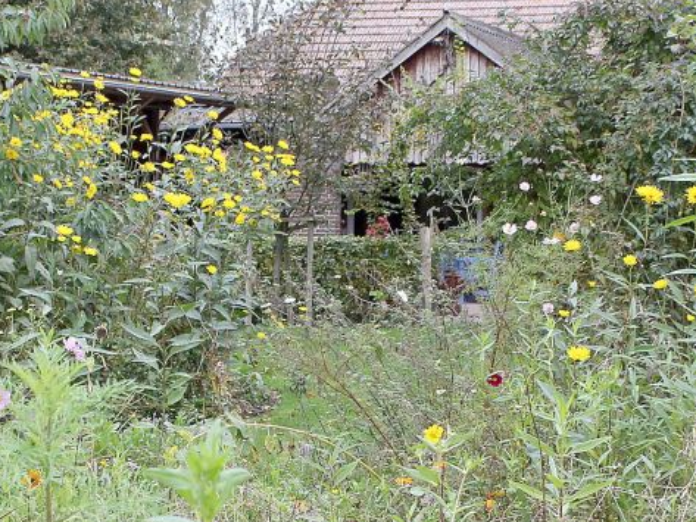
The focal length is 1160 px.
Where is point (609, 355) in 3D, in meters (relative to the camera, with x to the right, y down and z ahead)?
(0.92, 0.33, 4.13)

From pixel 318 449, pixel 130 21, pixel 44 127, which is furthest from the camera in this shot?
pixel 130 21

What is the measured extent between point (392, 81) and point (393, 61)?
21.1 inches

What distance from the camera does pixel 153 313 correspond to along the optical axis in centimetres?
651

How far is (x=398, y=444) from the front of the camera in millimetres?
4132

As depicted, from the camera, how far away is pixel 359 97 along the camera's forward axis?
13.6m

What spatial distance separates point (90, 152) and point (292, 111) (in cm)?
650

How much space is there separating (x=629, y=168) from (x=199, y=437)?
5874mm

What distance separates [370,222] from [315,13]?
3.70 meters

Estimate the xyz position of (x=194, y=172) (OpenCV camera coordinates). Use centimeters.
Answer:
(-99, -57, 753)

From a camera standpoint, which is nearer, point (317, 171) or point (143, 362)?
point (143, 362)

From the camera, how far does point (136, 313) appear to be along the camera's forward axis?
6.44m

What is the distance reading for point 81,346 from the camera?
3455 millimetres

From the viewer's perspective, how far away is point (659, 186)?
7880mm

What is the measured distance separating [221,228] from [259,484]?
3.64 m

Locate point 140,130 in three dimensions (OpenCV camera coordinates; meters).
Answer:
(-3.02, -1.90, 16.95)

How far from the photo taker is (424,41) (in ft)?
62.6

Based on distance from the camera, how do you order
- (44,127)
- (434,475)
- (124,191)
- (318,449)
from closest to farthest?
(434,475) < (318,449) < (44,127) < (124,191)

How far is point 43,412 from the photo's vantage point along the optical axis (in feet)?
5.12

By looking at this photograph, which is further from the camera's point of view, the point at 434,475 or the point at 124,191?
the point at 124,191

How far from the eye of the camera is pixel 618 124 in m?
8.24

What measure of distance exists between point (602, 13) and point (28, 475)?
8144 mm

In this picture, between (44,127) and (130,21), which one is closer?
(44,127)
